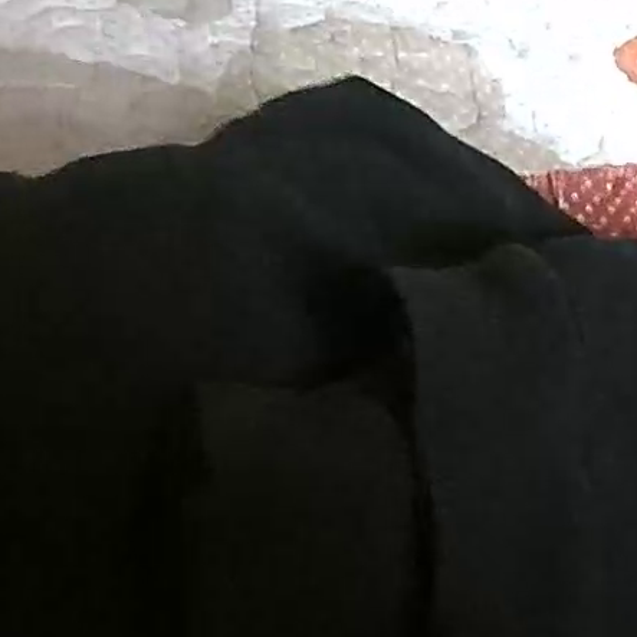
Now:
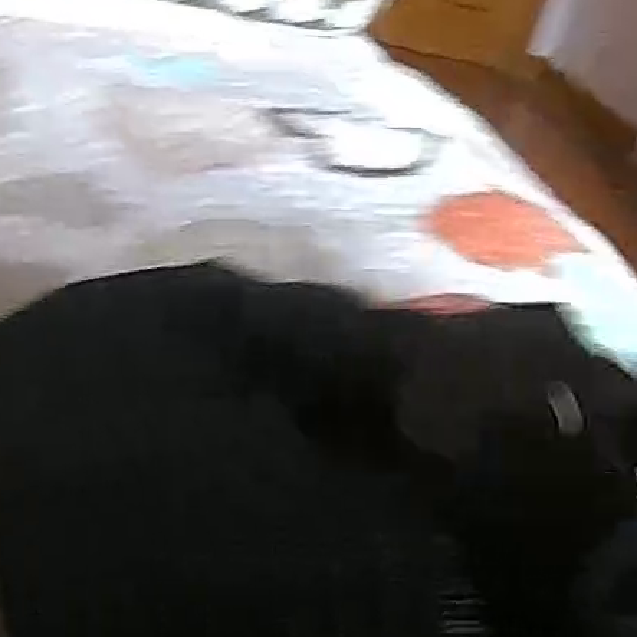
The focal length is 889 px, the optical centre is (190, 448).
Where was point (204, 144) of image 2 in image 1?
out of view
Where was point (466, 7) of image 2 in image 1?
out of view
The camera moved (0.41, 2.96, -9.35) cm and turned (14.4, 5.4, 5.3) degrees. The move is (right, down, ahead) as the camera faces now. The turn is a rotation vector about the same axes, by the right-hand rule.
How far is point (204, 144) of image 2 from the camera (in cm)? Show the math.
Same point in image 1: out of view, so can't triangulate
Depth by eye ≈ 46.1 cm
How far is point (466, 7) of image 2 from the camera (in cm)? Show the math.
Same point in image 1: out of view, so can't triangulate
Depth by eye ≈ 275.6 cm
